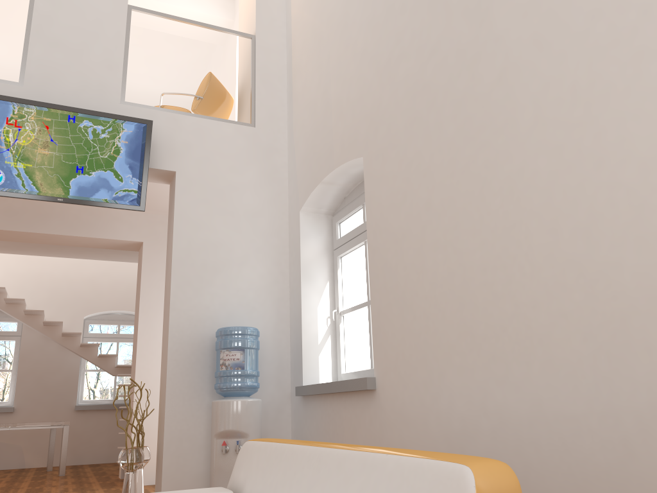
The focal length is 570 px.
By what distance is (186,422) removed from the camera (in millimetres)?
4796

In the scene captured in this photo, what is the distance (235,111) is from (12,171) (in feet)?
7.01

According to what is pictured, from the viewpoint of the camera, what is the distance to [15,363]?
10229 mm

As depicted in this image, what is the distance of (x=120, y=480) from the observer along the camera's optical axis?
7347 mm

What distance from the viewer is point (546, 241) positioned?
2.54 metres

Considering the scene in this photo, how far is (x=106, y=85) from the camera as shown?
5287mm

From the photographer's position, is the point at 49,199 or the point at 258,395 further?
the point at 258,395

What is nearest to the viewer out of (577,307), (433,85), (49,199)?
(577,307)

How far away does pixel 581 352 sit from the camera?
231 centimetres

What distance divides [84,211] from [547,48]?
20.5ft

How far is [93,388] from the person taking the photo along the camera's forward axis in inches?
482

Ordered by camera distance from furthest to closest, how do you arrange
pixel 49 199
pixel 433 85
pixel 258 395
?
pixel 258 395, pixel 49 199, pixel 433 85

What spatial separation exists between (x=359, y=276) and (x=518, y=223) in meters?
2.89

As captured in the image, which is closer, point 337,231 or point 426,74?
point 426,74

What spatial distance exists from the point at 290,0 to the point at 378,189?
329cm

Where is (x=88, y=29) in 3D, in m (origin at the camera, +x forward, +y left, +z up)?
(5.36, 2.26, 2.04)

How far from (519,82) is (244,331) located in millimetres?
2973

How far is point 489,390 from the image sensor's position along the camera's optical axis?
2.79 m

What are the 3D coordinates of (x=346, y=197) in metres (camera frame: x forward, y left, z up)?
(5.31, -0.16, 0.46)

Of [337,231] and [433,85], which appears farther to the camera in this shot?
[337,231]

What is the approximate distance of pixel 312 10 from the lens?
18.3 ft

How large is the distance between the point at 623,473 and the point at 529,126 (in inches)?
60.4

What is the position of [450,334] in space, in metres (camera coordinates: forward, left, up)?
(3.12, -0.67, -0.48)
